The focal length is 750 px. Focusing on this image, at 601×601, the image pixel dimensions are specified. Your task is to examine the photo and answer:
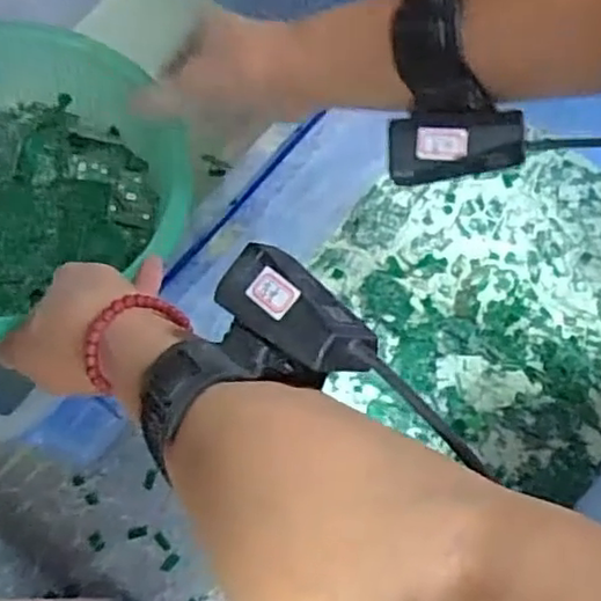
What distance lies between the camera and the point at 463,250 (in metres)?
0.70

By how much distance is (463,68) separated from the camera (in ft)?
1.26

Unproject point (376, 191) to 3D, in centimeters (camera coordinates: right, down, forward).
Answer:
(7.3, -10.3, 72.2)

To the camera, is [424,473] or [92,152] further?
[92,152]

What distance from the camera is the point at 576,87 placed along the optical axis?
374 mm

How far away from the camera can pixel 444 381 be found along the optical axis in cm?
63.6

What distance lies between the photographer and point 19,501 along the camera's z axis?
643mm

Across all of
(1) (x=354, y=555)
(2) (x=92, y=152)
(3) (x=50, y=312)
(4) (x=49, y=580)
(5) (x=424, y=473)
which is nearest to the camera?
(1) (x=354, y=555)

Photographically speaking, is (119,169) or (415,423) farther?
(415,423)

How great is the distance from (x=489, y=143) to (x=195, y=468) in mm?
226

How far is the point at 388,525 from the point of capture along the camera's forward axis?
0.672ft

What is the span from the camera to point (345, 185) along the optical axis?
0.67 metres

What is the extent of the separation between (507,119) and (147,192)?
0.879 ft

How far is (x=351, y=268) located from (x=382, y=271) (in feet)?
0.10

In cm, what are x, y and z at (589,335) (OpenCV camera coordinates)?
(25.6, 3.1, 65.3)

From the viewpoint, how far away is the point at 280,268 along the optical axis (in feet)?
1.02

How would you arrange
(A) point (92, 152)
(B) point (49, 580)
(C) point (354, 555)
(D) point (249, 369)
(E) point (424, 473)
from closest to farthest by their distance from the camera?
1. (C) point (354, 555)
2. (E) point (424, 473)
3. (D) point (249, 369)
4. (A) point (92, 152)
5. (B) point (49, 580)

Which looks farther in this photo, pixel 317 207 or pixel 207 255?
pixel 317 207

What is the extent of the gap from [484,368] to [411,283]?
104mm

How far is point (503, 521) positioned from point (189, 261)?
0.37 meters

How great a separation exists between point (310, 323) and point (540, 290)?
0.44 metres

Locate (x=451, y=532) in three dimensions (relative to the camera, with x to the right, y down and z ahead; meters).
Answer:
(0.041, 0.063, 0.199)

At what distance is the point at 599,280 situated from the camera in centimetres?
67.9
